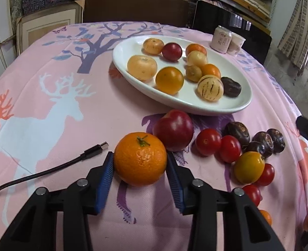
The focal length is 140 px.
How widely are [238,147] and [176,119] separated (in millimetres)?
84

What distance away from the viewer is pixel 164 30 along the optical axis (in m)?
0.429

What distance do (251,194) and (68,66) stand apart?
32.9cm

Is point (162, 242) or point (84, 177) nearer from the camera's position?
point (162, 242)

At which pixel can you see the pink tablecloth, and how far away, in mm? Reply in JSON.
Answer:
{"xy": [53, 83], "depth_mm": 177}

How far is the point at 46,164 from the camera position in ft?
0.359

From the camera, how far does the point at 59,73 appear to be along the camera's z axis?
19.6 cm

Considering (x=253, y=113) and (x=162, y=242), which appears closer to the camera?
(x=162, y=242)

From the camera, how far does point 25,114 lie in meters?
0.131

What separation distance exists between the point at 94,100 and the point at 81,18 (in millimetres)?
1030

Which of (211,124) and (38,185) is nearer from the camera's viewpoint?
(38,185)

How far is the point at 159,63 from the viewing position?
255 millimetres

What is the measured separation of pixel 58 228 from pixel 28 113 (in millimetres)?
146

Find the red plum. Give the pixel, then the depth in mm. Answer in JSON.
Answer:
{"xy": [174, 130], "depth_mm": 126}

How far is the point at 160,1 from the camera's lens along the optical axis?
2.598 ft

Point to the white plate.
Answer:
(230, 106)

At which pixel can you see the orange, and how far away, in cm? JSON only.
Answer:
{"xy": [140, 159], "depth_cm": 10.0}

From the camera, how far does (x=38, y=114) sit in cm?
13.8

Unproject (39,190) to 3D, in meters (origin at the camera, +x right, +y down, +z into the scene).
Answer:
(-0.066, 0.040, 0.058)

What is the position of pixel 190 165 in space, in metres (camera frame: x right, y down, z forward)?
(0.040, 0.043, 0.146)

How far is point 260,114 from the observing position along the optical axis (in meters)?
0.233
